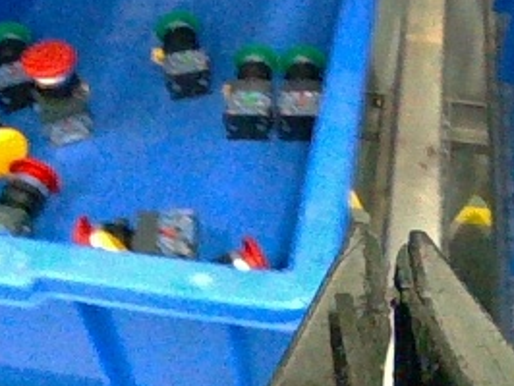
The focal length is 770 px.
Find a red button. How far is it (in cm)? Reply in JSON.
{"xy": [45, 60], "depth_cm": 60.8}
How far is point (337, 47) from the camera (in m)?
0.444
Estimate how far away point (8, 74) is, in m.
0.614
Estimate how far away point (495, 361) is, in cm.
7.5
